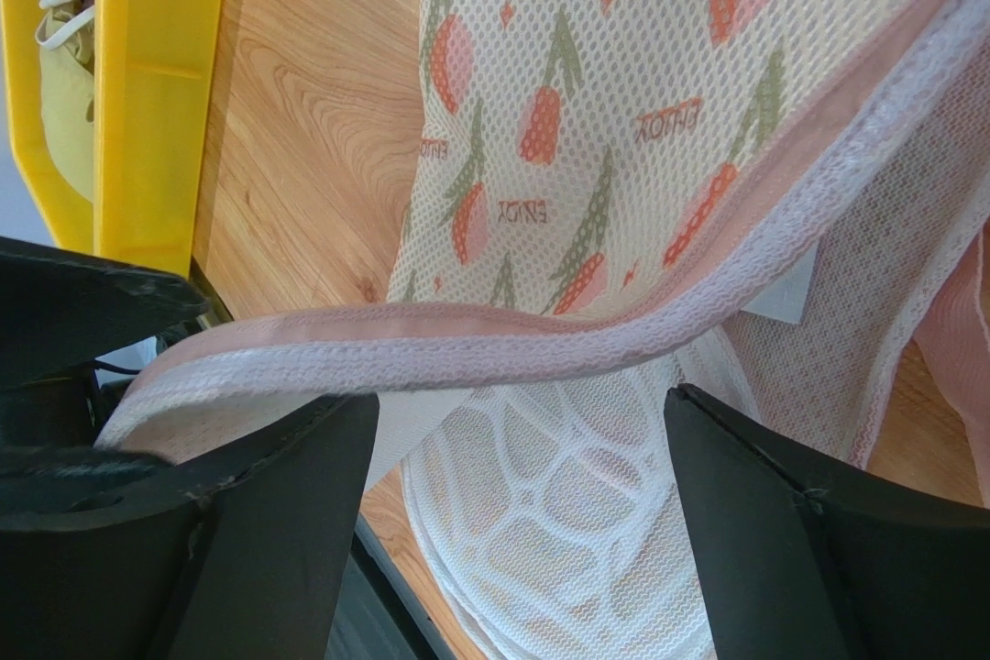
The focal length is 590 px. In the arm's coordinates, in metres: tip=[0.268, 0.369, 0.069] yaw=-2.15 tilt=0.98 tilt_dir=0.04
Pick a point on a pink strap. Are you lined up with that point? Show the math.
Pink strap: pixel (952, 335)
Where the gripper would land if lowered straight down: (631, 363)
Offset right in the image ≈ 0.084 m
Offset up in the image ≈ 0.016 m
Image right, in the arm's axes = (cos(yaw), sin(yaw)) = (cos(-2.15), sin(-2.15)) = (-0.547, -0.837)
Image up, in the arm's axes = (-sin(yaw), cos(yaw)) = (0.837, -0.547)
Move = offset right · image right + offset up · image up = 0.084 · (-0.547, -0.837) + 0.016 · (0.837, -0.547) = (-0.033, -0.079) m
Target = tip + move = (0.268, 0.369) + (-0.033, -0.079) = (0.235, 0.290) m
Distance to move = √((-0.033)² + (-0.079)²) = 0.086 m
Lined up (within 0.02 m)? 0.086 ≥ 0.02, so no
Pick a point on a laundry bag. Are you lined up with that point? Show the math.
Laundry bag: pixel (704, 159)
Where the gripper would land if lowered straight down: (631, 363)
Offset right in the image ≈ 0.038 m
Offset up in the image ≈ 0.056 m
Image right, in the arm's axes = (cos(yaw), sin(yaw)) = (cos(-2.15), sin(-2.15)) = (-0.547, -0.837)
Image up, in the arm's axes = (-sin(yaw), cos(yaw)) = (0.837, -0.547)
Move = offset right · image right + offset up · image up = 0.038 · (-0.547, -0.837) + 0.056 · (0.837, -0.547) = (0.026, -0.062) m
Target = tip + move = (0.268, 0.369) + (0.026, -0.062) = (0.294, 0.307) m
Distance to move = √(0.026² + (-0.062)²) = 0.067 m
Lined up (within 0.02 m)? 0.067 ≥ 0.02, so no
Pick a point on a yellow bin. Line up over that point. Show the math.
Yellow bin: pixel (154, 33)
Where the gripper would land if lowered straight down: (631, 363)
Offset right in the image ≈ -0.271 m
Offset up in the image ≈ 0.154 m
Image right, in the arm's axes = (cos(yaw), sin(yaw)) = (cos(-2.15), sin(-2.15)) = (-0.547, -0.837)
Image up, in the arm's axes = (-sin(yaw), cos(yaw)) = (0.837, -0.547)
Move = offset right · image right + offset up · image up = -0.271 · (-0.547, -0.837) + 0.154 · (0.837, -0.547) = (0.277, 0.143) m
Target = tip + move = (0.268, 0.369) + (0.277, 0.143) = (0.545, 0.512) m
Distance to move = √(0.277² + 0.143²) = 0.312 m
Lined up already (within 0.02 m)? 0.312 ≥ 0.02, so no
